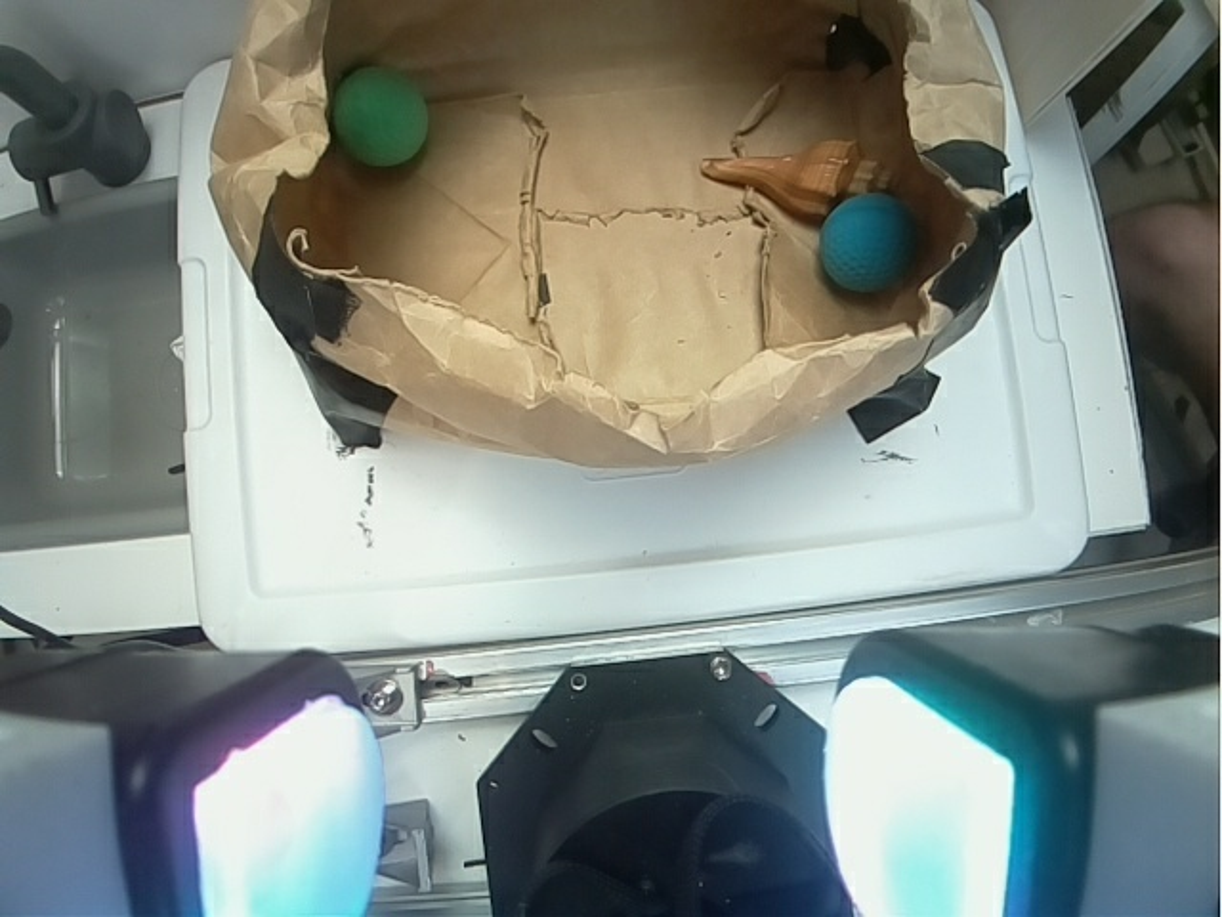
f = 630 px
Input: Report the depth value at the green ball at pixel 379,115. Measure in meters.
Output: 0.261
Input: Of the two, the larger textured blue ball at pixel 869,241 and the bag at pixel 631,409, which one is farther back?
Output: larger textured blue ball
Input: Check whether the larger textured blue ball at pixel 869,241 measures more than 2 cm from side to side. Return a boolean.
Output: True
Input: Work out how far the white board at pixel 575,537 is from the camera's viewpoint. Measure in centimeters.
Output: 27.8
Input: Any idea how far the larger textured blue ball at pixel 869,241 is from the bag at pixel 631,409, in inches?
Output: 6.5
